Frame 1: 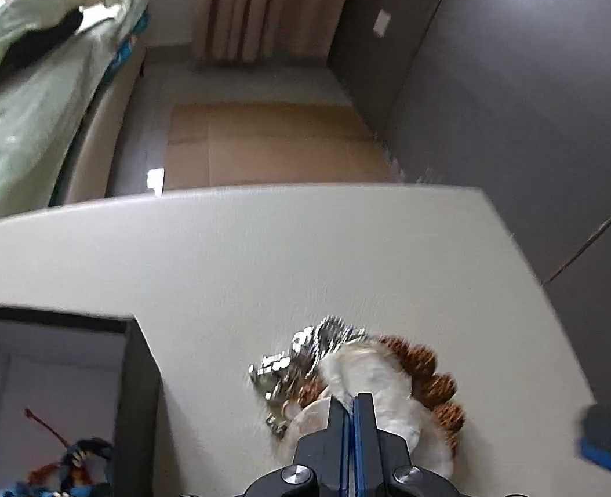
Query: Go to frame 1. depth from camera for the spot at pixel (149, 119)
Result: 1065 millimetres
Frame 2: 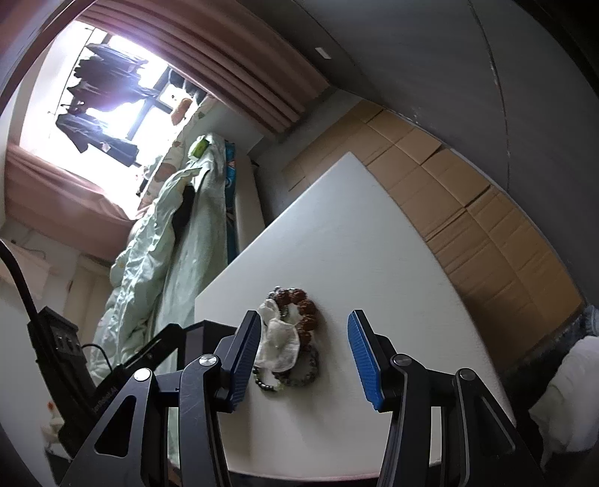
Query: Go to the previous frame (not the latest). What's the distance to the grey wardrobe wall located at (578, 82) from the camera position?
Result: 452 millimetres
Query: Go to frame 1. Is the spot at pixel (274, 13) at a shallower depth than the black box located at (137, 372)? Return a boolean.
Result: False
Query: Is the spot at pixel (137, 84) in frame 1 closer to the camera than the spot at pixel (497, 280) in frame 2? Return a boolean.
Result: False
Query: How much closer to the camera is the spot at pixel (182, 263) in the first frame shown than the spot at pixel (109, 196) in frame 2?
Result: 1188 millimetres
